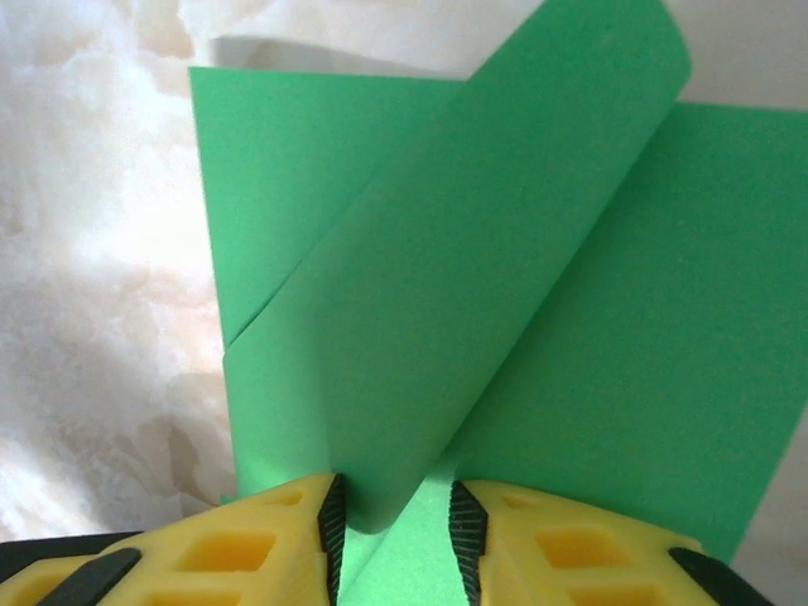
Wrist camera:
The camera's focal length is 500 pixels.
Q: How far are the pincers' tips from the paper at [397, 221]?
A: 5.2cm
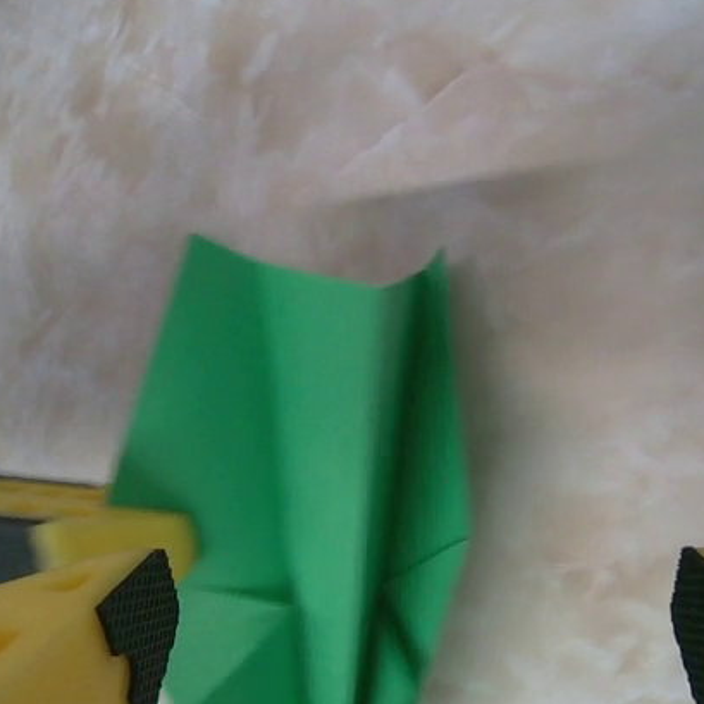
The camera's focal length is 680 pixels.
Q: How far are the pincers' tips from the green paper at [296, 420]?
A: 10.1cm
